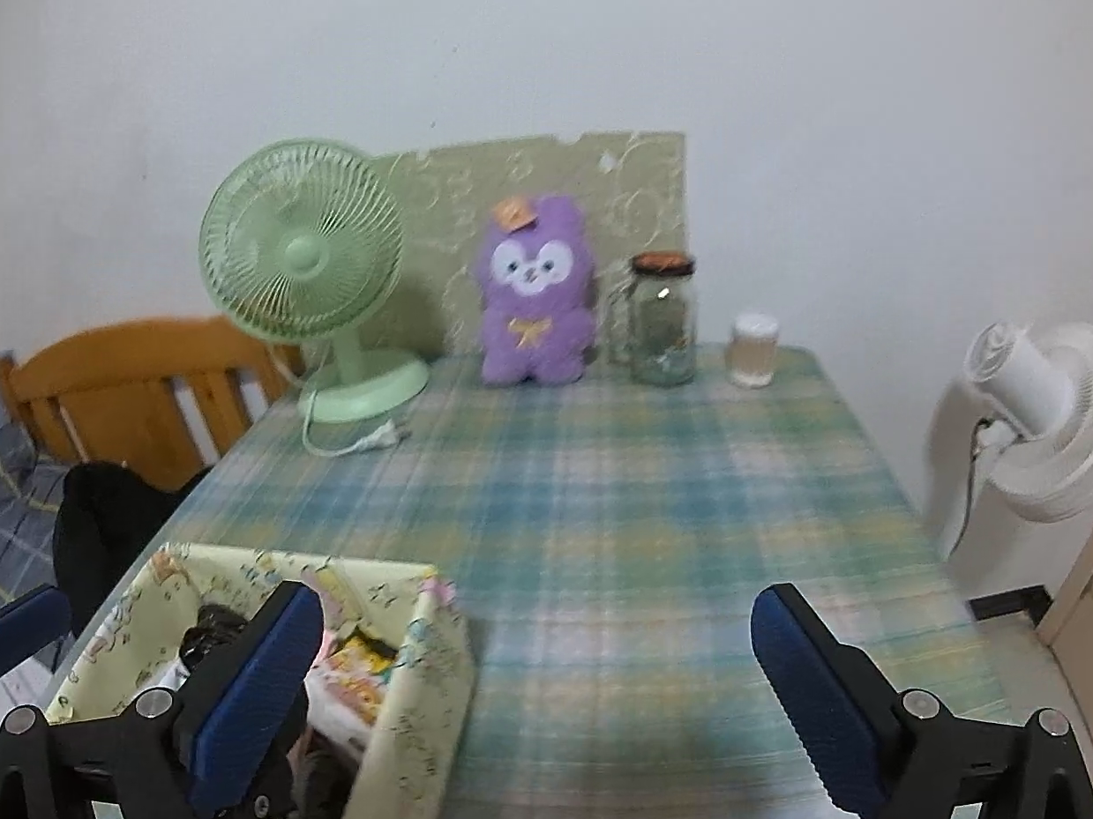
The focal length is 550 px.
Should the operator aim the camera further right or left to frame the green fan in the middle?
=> left
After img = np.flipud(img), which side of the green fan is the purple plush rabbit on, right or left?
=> right
